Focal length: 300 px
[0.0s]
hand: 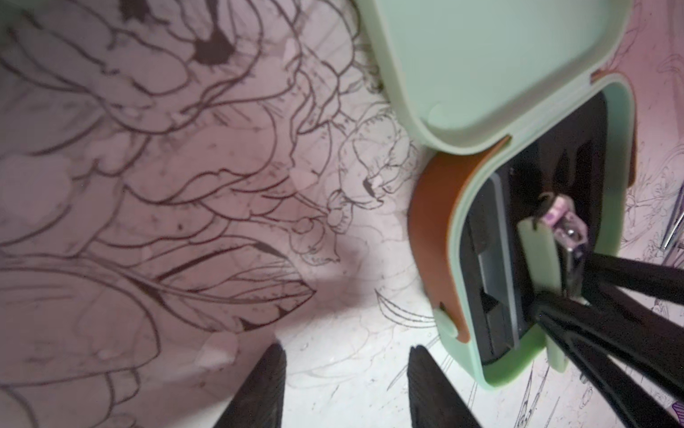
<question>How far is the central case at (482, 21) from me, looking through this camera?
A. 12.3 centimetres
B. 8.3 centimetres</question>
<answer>B</answer>
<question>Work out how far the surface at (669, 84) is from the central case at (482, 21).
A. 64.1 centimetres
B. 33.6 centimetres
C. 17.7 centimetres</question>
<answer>C</answer>
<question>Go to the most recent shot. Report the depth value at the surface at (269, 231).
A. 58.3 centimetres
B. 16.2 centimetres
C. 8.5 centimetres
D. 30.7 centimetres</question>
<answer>C</answer>
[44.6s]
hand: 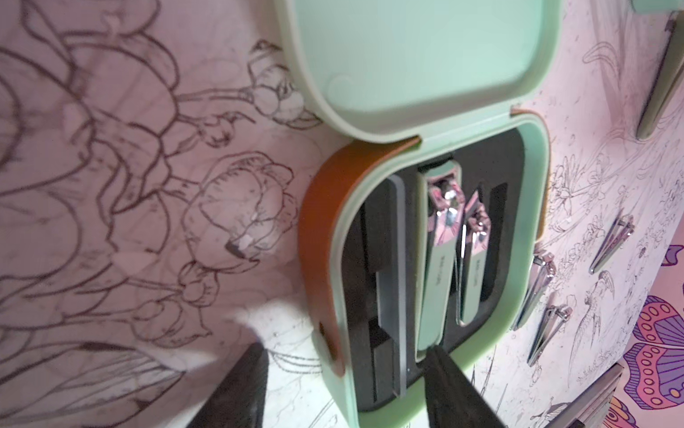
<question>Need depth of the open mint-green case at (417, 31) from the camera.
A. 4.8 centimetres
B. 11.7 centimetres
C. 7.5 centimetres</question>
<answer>C</answer>
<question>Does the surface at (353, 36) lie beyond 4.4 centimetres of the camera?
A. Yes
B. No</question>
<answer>A</answer>
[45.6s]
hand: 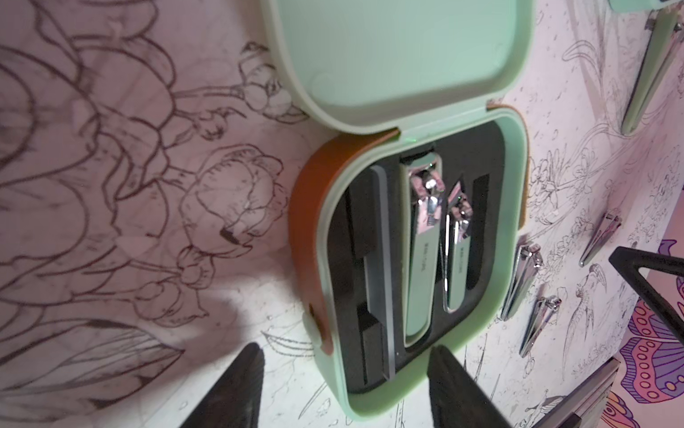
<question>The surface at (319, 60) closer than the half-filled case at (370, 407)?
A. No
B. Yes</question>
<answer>B</answer>
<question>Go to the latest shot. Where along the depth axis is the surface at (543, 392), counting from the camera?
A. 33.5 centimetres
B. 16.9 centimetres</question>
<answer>A</answer>
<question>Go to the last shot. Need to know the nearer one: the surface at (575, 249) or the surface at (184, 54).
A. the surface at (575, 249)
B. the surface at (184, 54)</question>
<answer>B</answer>
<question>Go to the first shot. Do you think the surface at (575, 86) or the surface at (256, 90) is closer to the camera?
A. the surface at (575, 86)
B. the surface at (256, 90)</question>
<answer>B</answer>
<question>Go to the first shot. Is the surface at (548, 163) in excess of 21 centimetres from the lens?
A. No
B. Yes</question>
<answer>A</answer>
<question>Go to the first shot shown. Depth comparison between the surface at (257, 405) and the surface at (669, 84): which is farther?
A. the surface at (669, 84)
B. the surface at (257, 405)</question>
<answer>A</answer>
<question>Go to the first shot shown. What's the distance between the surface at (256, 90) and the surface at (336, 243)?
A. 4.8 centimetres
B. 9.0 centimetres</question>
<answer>A</answer>
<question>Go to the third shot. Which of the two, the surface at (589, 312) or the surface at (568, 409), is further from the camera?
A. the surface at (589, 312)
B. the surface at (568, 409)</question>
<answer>B</answer>
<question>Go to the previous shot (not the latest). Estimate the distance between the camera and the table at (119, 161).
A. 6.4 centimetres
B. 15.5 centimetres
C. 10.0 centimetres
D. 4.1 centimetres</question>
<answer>A</answer>
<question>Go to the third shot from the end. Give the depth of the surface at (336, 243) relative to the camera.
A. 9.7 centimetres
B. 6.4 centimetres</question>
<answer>A</answer>
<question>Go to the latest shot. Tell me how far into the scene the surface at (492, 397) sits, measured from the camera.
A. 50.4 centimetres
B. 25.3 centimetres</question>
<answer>B</answer>
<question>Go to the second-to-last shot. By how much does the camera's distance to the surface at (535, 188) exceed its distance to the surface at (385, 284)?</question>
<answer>2.4 centimetres</answer>
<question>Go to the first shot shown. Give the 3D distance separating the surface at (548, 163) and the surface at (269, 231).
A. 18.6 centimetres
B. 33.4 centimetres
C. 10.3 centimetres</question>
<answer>C</answer>
